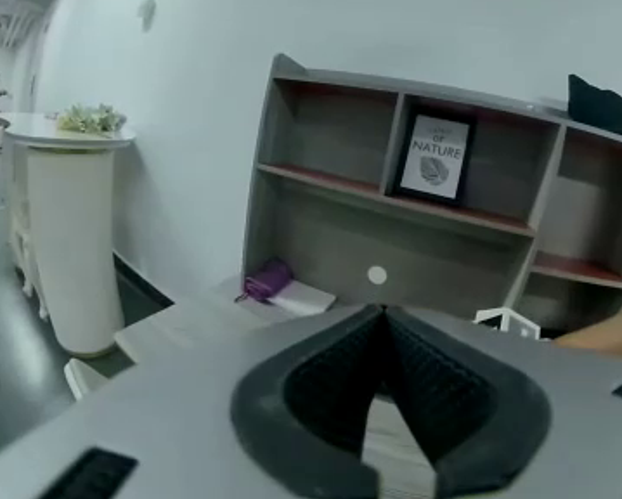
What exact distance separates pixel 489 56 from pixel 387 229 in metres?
0.485

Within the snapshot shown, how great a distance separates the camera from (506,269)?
505mm

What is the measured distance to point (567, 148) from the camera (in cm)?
35.7

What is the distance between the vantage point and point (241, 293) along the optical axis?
71.6 cm

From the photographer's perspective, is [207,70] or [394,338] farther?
[207,70]

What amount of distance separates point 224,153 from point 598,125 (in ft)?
3.278

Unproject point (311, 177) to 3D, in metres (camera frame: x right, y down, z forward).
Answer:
(-0.003, -0.151, 0.547)

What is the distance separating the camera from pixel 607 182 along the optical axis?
0.332 metres

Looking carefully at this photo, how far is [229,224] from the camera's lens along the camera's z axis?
88.5 cm

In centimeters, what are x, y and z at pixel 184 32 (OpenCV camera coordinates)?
(-55.8, -79.8, 79.4)

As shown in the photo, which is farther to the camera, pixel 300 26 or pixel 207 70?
pixel 207 70

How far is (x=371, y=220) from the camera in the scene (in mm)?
630

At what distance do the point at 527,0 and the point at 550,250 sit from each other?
24.11 inches

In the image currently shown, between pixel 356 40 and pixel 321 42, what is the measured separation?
0.334 feet

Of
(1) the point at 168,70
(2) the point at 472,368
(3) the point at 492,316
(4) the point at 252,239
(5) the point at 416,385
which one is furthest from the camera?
(1) the point at 168,70

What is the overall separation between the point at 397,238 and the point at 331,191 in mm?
205

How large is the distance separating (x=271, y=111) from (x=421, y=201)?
40.0 centimetres

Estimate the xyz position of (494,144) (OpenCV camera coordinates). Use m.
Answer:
(0.393, -0.214, 0.438)

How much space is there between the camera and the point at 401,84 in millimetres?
486

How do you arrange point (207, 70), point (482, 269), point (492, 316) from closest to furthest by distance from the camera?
1. point (492, 316)
2. point (482, 269)
3. point (207, 70)

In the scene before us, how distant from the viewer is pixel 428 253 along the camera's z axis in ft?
1.930

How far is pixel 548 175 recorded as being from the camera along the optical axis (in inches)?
12.92

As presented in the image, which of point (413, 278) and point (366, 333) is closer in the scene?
point (366, 333)
